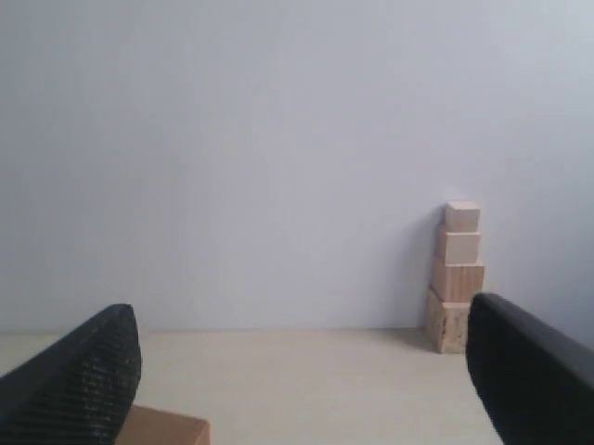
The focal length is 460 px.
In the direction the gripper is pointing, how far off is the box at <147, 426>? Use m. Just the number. 0.232
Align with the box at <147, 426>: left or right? left
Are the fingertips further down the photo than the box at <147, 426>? no
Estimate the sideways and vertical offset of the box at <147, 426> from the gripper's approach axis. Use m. left by 0.137, down by 0.272
